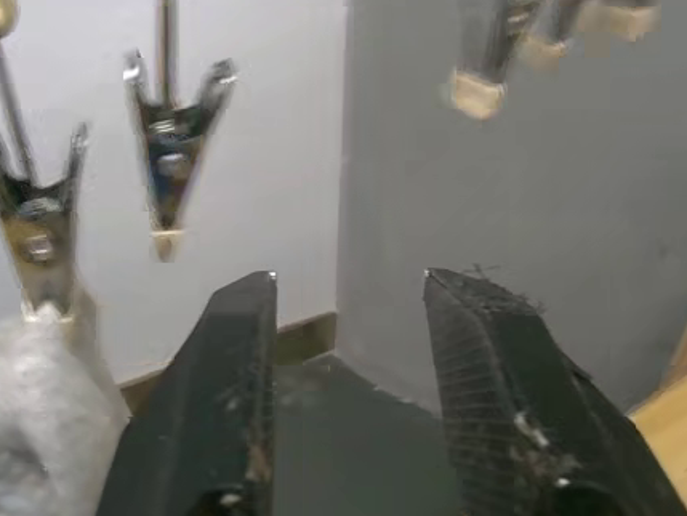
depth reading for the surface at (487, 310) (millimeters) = 82
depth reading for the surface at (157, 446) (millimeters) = 64
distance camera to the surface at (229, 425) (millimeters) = 65
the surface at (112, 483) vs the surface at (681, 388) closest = surface at (112, 483)
